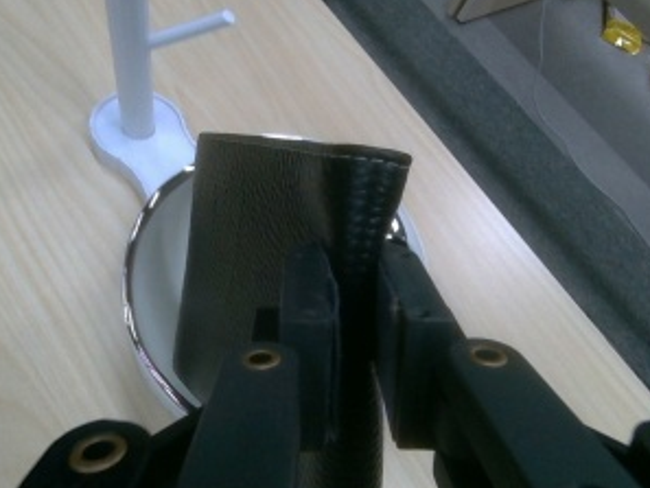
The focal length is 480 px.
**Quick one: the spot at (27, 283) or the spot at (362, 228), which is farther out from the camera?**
spot at (27, 283)

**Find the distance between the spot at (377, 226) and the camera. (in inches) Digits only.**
4.0

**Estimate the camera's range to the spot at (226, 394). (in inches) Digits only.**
2.5

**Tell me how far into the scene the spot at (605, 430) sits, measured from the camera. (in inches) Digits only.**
12.3

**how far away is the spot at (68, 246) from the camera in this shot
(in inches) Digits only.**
10.4

